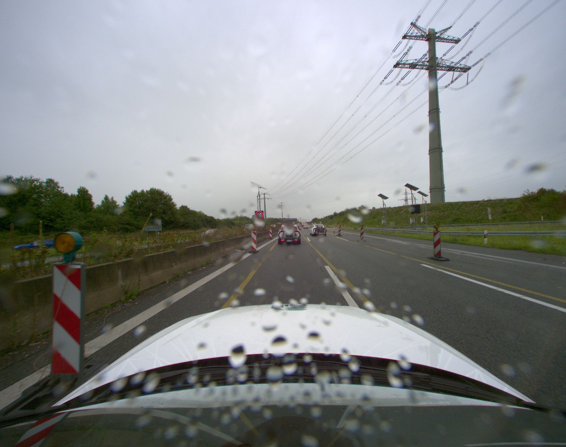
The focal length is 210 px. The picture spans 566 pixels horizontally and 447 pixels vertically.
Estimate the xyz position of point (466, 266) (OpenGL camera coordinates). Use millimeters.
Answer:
(6354, -1461, -7327)

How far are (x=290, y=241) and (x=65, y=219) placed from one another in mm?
46693

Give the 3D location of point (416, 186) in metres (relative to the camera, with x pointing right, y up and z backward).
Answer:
(16.54, 4.51, -26.40)

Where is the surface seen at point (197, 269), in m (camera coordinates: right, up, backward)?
(-2.96, -1.59, -7.48)

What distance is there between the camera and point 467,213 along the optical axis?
146 ft

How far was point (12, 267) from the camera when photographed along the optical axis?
3.49 m

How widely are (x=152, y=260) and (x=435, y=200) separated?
77.0 m

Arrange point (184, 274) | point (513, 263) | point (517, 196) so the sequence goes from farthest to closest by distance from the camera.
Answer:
point (517, 196) > point (513, 263) > point (184, 274)

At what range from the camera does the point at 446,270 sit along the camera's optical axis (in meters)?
6.59

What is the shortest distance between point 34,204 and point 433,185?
305 feet

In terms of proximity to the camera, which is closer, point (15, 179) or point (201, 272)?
point (201, 272)

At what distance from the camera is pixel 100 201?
52019 mm

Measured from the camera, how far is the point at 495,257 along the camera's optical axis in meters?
8.78

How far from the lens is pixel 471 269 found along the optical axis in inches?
267

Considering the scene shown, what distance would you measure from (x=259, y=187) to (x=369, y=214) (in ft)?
184

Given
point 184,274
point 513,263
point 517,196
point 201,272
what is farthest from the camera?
point 517,196

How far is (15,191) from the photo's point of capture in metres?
37.0

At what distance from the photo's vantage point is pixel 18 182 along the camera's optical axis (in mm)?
37907

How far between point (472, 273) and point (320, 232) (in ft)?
66.1

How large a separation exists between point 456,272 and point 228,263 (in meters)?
7.76

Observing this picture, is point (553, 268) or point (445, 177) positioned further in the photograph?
point (445, 177)

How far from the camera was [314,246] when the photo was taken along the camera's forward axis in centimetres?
1479

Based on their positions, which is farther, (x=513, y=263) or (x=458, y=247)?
(x=458, y=247)
